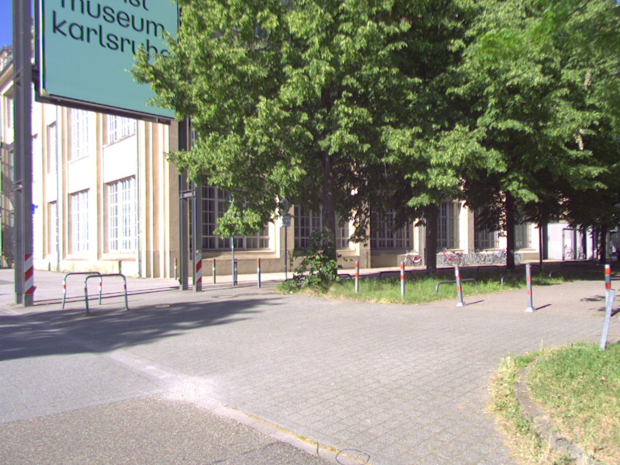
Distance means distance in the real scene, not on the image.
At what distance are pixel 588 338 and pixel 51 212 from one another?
36.7 m

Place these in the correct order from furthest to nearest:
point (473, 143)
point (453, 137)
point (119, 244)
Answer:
1. point (119, 244)
2. point (453, 137)
3. point (473, 143)

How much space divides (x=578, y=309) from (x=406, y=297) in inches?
143

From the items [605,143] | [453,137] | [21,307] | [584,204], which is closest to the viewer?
[453,137]

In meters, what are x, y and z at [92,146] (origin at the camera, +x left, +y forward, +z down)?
(11.37, 26.89, -4.37)

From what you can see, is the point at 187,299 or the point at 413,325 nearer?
the point at 413,325

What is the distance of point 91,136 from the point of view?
26932 millimetres

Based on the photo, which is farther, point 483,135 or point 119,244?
point 119,244

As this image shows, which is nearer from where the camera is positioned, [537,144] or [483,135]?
[483,135]

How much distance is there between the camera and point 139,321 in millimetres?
10637

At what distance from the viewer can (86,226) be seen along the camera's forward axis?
29189mm

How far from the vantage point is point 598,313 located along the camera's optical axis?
9.05 m

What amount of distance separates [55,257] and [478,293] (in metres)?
31.2

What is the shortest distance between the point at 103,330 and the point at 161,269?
41.0ft

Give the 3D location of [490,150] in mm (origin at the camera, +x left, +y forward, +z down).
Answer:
(-5277, 14271, -2310)

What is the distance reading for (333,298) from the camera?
1284 centimetres

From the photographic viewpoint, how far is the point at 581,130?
39.3 feet

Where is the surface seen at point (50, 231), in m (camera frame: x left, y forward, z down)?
(18.07, 35.81, -0.08)

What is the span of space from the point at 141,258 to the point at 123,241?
11.9 feet

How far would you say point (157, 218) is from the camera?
22075mm

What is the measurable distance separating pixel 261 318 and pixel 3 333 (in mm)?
4761

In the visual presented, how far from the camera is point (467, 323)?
329 inches

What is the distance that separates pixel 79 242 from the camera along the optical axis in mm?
29922
